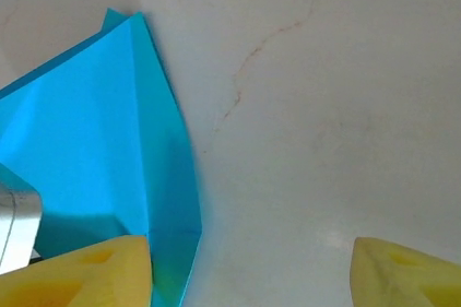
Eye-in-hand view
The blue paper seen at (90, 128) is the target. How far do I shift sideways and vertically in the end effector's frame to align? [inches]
Go 3.1 inches to the left and 1.4 inches down.
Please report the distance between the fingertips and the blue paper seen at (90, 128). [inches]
It measures 5.7 inches.
